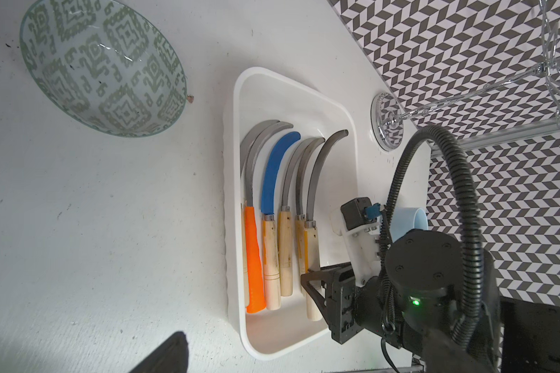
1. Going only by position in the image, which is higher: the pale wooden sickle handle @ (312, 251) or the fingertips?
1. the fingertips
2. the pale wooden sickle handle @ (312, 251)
2
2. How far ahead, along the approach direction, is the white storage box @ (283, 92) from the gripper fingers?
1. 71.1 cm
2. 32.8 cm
2
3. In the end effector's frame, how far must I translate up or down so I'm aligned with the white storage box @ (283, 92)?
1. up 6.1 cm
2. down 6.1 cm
1
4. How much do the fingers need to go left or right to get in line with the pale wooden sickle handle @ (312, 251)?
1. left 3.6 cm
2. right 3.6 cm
2
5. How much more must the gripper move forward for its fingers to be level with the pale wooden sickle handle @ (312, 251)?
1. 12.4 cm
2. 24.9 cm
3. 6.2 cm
2
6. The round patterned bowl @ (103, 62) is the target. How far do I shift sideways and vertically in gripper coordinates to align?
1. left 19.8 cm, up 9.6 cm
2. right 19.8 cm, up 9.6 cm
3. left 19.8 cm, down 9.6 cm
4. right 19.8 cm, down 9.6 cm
1
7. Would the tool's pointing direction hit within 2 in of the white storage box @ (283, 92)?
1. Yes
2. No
2
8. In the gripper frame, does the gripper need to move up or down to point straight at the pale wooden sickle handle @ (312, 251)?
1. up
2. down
2
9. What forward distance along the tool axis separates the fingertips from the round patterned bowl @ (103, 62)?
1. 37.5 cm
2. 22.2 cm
2
